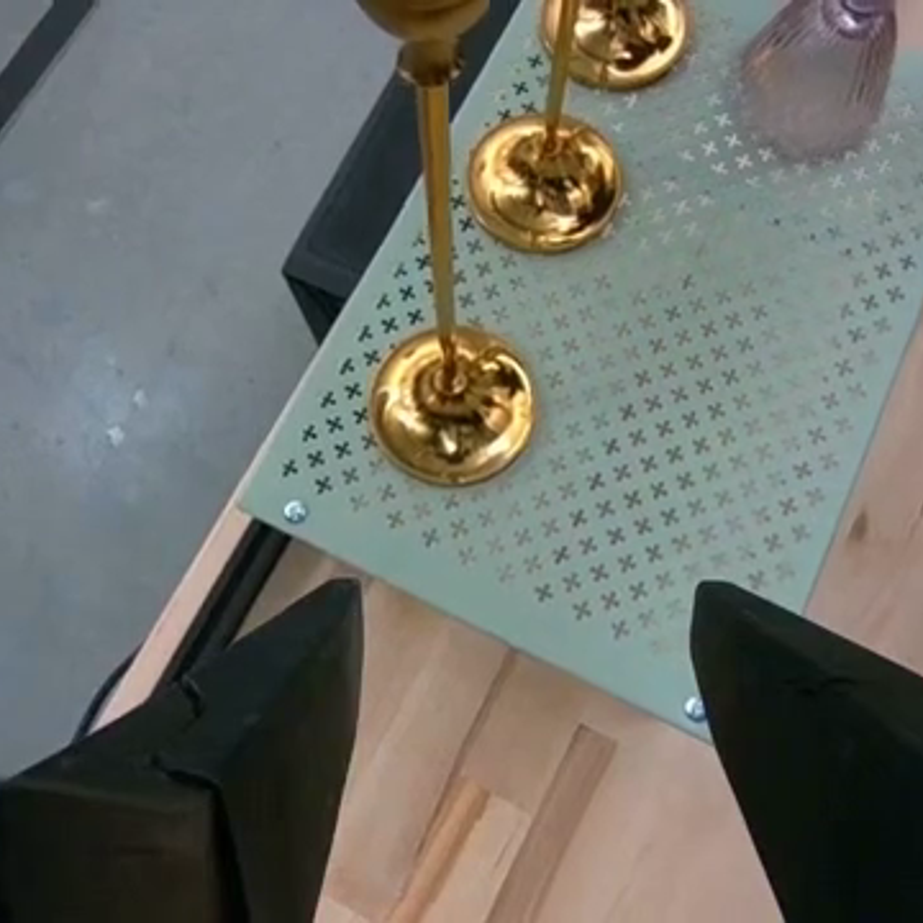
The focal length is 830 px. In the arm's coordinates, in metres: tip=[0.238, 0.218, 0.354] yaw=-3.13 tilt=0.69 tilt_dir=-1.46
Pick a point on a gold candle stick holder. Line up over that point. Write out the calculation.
Gold candle stick holder: pixel (547, 180)
Spot straight below the gripper: (532, 724)
Error right in the picture ≈ 0.013 m
Error up in the picture ≈ 0.212 m
Picture right, in the arm's axes = (cos(yaw), sin(yaw)) = (cos(-3.13), sin(-3.13)) = (-1.000, -0.012)
Picture up, in the arm's axes = (-sin(yaw), cos(yaw)) = (0.012, -1.000)
Move = error right × picture right + error up × picture up = 0.013 × (-1.000, -0.012) + 0.212 × (0.012, -1.000) = (-0.010, -0.212) m
New position = tip + move = (0.238, 0.218) + (-0.010, -0.212) = (0.228, 0.006) m
Length of the move = √((-0.010)² + (-0.212)²) = 0.212 m
Lined up before the move (within 0.02 m)? 0.212 ≥ 0.02, so no
